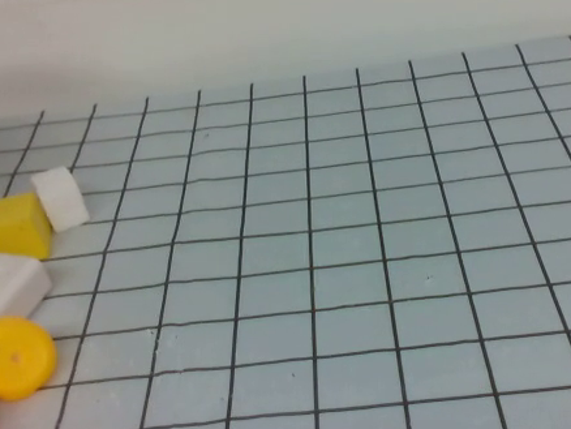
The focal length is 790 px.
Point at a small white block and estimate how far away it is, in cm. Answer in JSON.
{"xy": [61, 197], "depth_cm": 57.2}
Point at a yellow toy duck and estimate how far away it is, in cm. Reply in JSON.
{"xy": [8, 357], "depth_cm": 44.9}
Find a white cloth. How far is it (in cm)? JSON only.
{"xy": [436, 266], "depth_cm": 51.0}
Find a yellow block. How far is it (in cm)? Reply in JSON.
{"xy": [14, 224], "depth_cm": 53.9}
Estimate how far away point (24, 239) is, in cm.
54.7
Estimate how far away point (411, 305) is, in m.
0.485
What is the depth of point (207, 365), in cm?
46.5
